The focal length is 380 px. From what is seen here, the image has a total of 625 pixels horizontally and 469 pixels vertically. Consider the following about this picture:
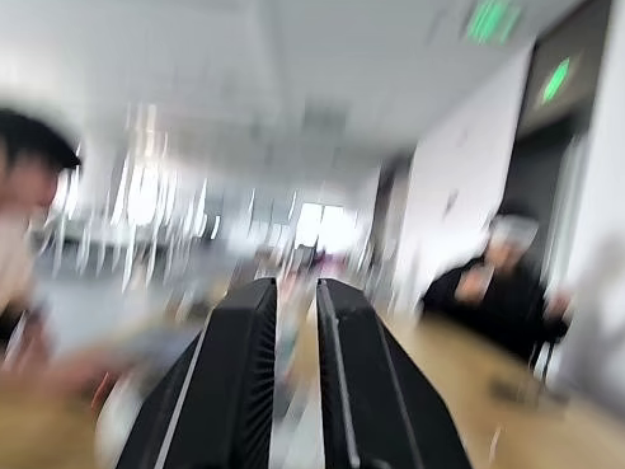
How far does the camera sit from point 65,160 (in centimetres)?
82.5

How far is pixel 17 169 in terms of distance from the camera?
2.492 feet

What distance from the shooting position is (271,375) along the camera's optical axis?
69 mm

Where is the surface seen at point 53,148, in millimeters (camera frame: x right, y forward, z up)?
(-532, 807, 176)

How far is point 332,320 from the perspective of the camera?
0.071 meters

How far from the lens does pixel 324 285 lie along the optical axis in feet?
0.285

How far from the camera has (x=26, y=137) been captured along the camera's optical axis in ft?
2.536

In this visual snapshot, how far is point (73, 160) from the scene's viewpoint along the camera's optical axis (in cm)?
84.2

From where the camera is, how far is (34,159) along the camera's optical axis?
0.776 m

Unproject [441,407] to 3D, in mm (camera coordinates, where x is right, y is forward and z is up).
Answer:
(20, 57, -27)

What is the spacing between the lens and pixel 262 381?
63mm
